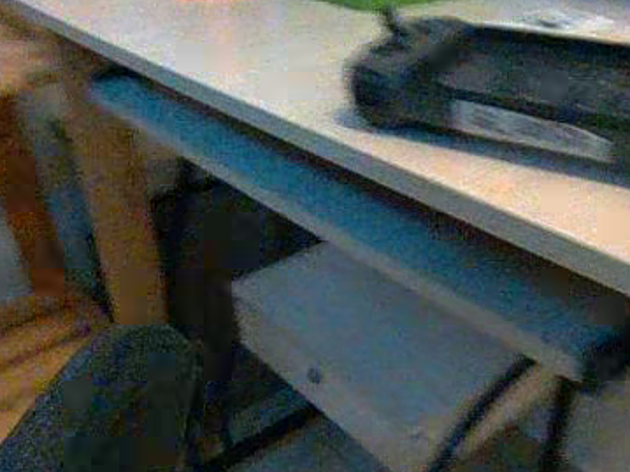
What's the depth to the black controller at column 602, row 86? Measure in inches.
roughly 11.7 inches
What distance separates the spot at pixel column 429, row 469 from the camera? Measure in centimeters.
roughly 67.4 centimeters
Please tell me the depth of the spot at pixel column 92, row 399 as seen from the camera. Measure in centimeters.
roughly 7.3 centimeters
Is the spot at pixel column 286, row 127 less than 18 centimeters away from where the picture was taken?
no
